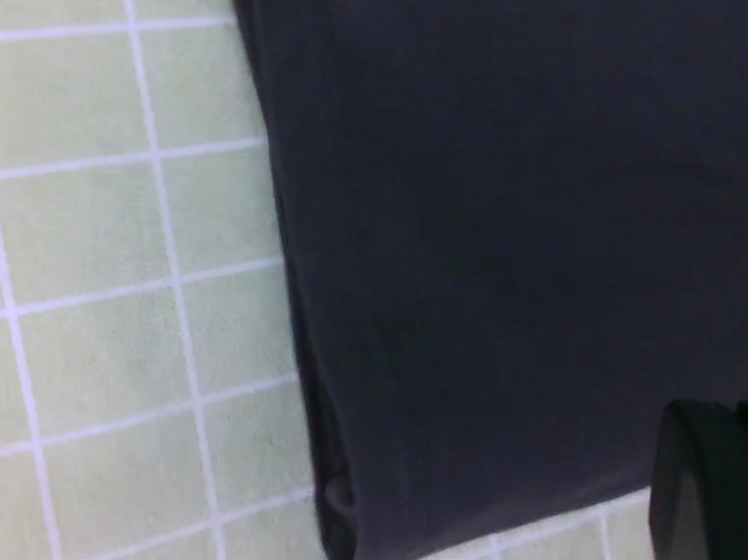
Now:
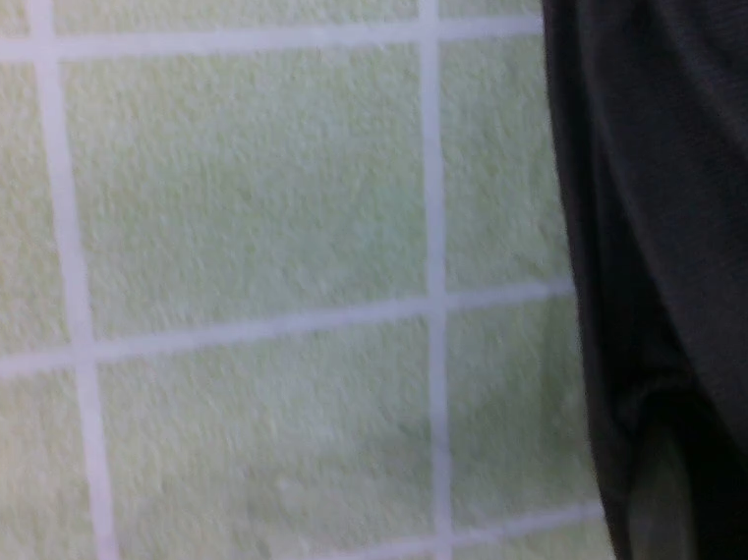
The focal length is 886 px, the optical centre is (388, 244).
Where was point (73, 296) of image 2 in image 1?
[212, 490]
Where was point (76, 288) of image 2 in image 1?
[213, 486]
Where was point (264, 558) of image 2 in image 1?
out of view
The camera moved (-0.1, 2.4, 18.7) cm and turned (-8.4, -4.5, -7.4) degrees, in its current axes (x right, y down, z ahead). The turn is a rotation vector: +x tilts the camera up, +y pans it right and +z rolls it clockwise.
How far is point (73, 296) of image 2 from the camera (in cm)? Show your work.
In image 1: (212, 490)
Lens distortion: small
With the camera's turn undone = (212, 490) rotated by (8.4, 4.5, 7.4) degrees = (266, 334)
Parallax in x = 266 - 73 = 193 px
Pixels from centre = 266 - 388 = -122 px
Depth = (focal length × move right - pixels from centre × move ahead) / parallax = (886 × (-0.1) - (-122) × 18.7) / 193 = (-88.6 - (-2281.4)) / 193 = 2192.8 / 193 = 11.4 cm
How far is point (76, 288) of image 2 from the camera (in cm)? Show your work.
In image 1: (213, 486)
Lens distortion: small
With the camera's turn undone = (213, 486) rotated by (8.4, 4.5, 7.4) degrees = (268, 330)
Parallax in x = 268 - 76 = 192 px
Pixels from centre = 268 - 388 = -120 px
Depth = (focal length × move right - pixels from centre × move ahead) / parallax = (886 × (-0.1) - (-120) × 18.7) / 192 = (-88.6 - (-2244)) / 192 = 2155.4 / 192 = 11.2 cm
